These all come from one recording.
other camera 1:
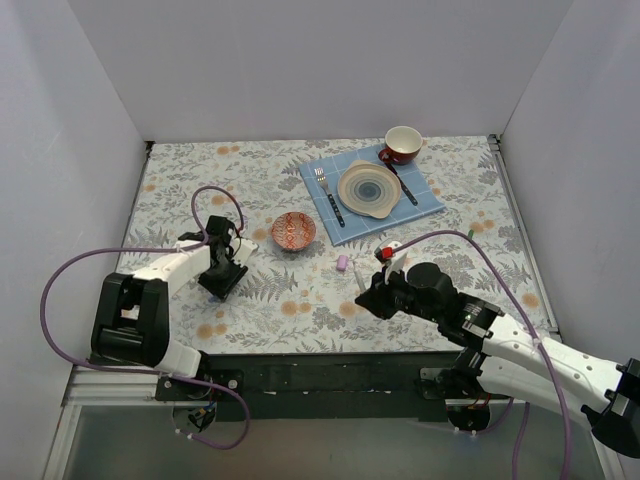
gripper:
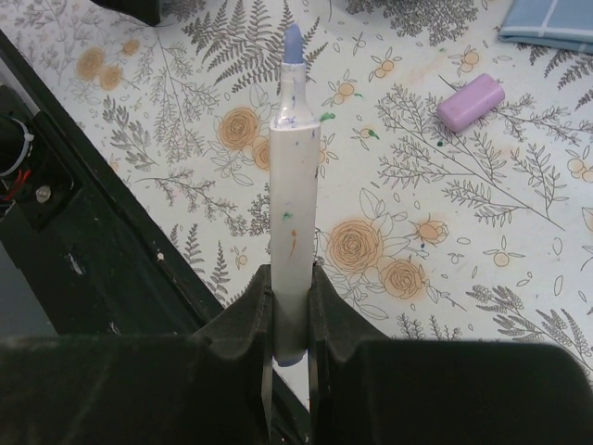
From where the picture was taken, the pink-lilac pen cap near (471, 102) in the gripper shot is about 243 mm away.
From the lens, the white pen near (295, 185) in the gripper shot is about 97 mm away.
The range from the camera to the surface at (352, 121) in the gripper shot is 287 mm.
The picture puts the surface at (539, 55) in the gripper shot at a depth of 252 mm.
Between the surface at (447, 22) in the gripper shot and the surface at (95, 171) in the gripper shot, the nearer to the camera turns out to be the surface at (447, 22) in the gripper shot.
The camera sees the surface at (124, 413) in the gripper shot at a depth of 30 mm.
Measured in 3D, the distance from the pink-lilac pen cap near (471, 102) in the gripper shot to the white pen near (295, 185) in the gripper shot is 202 mm.
